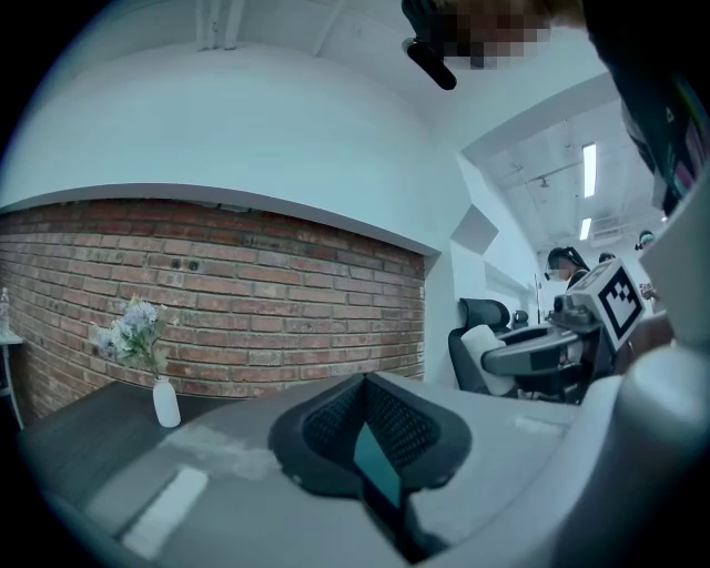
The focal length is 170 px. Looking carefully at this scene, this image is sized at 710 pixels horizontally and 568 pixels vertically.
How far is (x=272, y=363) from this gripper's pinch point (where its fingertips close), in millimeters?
553

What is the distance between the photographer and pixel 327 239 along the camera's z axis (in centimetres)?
67.1

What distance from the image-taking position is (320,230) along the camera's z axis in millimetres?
659

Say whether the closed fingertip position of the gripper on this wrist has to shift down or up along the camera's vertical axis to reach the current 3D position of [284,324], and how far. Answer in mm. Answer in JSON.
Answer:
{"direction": "down", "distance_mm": 81}

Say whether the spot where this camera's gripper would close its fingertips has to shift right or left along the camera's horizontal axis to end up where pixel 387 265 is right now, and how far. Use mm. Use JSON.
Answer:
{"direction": "right", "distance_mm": 137}

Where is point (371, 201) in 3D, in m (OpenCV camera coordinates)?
(0.053, -0.343, 0.629)

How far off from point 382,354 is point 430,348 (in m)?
0.29

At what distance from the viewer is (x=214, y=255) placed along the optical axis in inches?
18.32

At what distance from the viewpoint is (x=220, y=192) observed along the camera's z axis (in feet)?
1.30

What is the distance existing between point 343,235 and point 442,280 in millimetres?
544

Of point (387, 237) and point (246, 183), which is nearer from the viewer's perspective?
point (246, 183)

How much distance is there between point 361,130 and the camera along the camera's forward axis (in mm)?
661

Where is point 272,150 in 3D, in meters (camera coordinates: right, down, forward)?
(-0.303, -0.484, 0.458)

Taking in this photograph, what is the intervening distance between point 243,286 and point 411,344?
0.79 metres

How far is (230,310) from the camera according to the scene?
0.48 m

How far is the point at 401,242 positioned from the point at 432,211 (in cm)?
29.8

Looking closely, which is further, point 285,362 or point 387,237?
point 387,237

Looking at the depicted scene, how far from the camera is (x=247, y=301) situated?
19.96 inches

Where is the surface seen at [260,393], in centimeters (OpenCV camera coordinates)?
(-34.2, 37.5, 47.9)

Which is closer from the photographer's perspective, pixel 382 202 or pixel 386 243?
pixel 382 202

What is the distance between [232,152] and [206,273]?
0.42m

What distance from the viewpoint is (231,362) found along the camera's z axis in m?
0.45

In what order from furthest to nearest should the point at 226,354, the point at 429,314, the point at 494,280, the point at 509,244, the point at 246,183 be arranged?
the point at 509,244 > the point at 494,280 > the point at 429,314 > the point at 226,354 > the point at 246,183

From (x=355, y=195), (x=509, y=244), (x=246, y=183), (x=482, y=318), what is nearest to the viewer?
(x=246, y=183)

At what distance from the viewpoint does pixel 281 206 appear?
1.657 ft

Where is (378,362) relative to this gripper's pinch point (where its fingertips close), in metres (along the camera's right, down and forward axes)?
(0.086, 0.289, 0.604)

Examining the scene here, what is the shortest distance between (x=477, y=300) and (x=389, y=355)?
0.50 m
